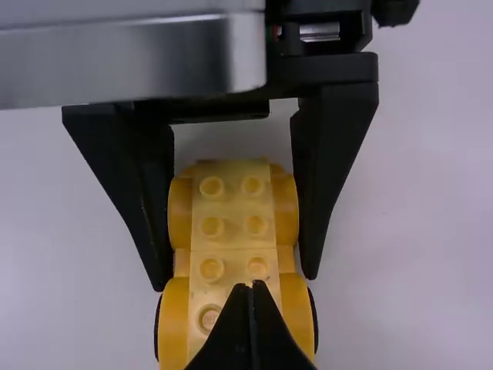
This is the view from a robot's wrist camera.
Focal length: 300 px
Need to know: does aligning with the black wheel seen at x=312, y=301 require a leftward move of the jaws? Yes or no?
=> no
In the image seen by the wrist camera, must the arm shift upward or downward to aim at the black wheel seen at x=312, y=301?
=> down
